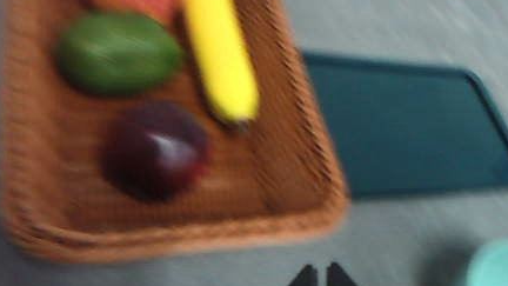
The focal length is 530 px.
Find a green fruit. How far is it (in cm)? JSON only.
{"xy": [118, 52], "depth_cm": 34.3}
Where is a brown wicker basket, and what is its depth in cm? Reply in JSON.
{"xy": [292, 179], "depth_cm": 37.3}
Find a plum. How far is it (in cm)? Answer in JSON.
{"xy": [158, 152], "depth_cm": 30.6}
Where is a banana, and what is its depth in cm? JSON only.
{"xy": [211, 2], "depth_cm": 41.0}
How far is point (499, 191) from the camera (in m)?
0.527
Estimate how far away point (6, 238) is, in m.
0.305
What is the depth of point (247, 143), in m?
0.406
